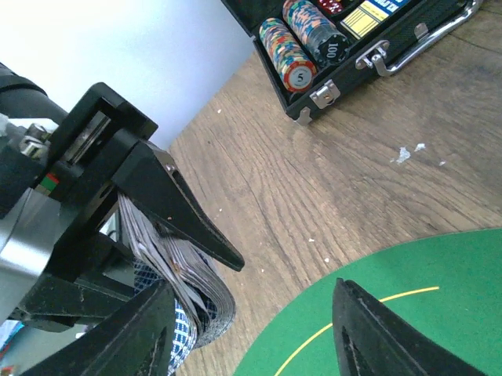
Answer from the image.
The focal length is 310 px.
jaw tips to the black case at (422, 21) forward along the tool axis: 25 cm.
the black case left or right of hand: Right.
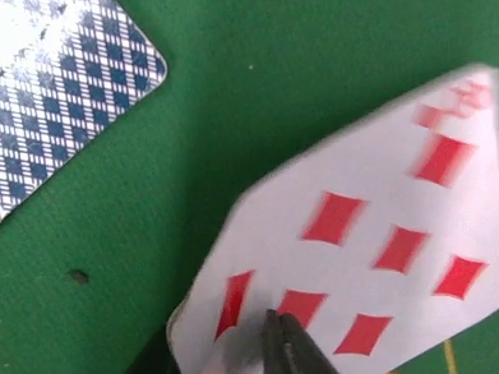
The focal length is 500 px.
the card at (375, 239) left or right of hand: Right.
